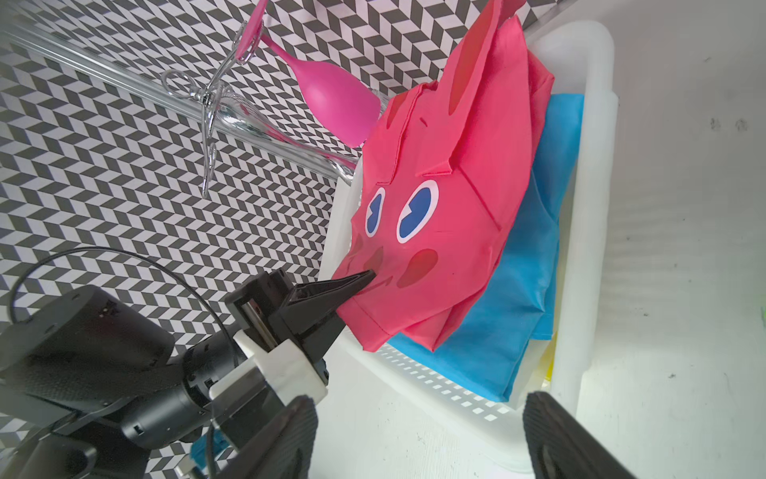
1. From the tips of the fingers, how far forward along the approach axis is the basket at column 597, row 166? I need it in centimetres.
8.6 cm
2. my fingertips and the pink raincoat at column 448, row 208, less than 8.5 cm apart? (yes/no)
no
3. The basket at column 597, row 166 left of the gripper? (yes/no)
no
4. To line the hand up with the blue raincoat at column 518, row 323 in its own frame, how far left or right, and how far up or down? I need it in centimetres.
8.1 cm right; 3.9 cm down
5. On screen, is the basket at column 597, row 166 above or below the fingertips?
above
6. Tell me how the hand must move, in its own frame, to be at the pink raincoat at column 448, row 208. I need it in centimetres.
3.1 cm right; 3.1 cm up; 10.1 cm forward
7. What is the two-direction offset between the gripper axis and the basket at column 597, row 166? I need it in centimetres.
10.5 cm right; 5.9 cm up
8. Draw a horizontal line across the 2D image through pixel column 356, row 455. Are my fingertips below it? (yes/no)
no
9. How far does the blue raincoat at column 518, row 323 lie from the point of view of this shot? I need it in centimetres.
18.4 cm
